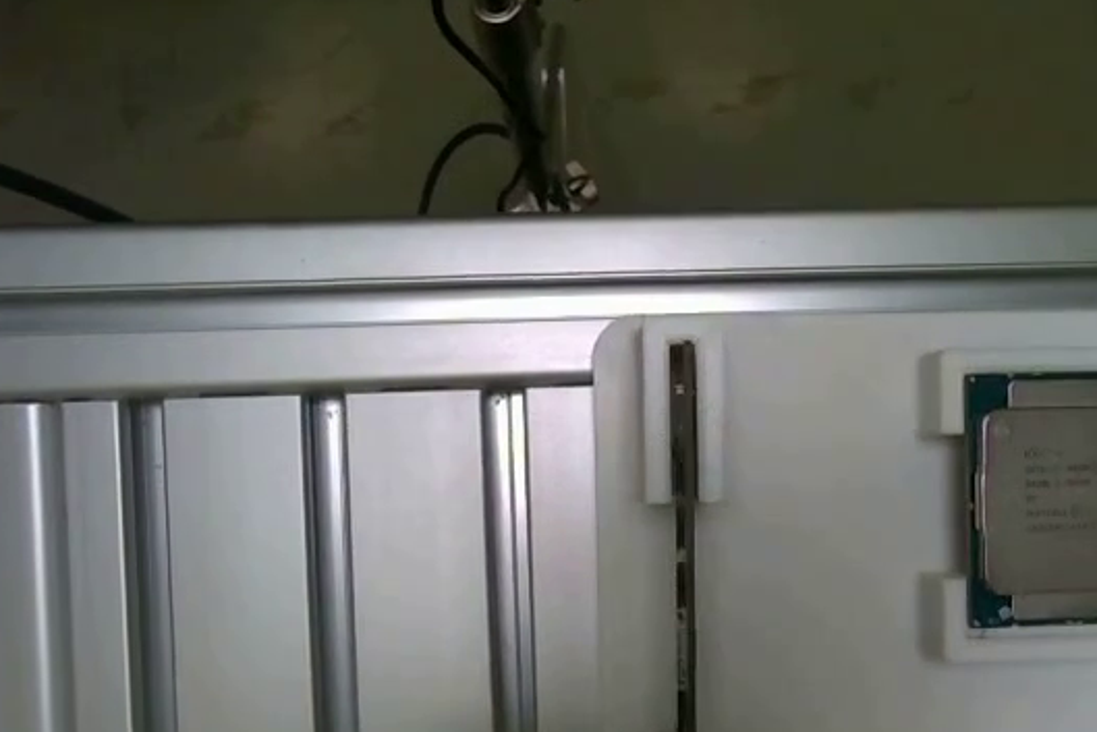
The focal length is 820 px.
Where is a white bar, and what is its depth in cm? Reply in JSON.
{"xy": [233, 451], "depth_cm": 18.0}
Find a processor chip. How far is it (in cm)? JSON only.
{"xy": [1077, 492], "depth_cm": 16.4}
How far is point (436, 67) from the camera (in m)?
1.039
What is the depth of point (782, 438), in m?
0.176
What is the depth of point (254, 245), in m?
0.179
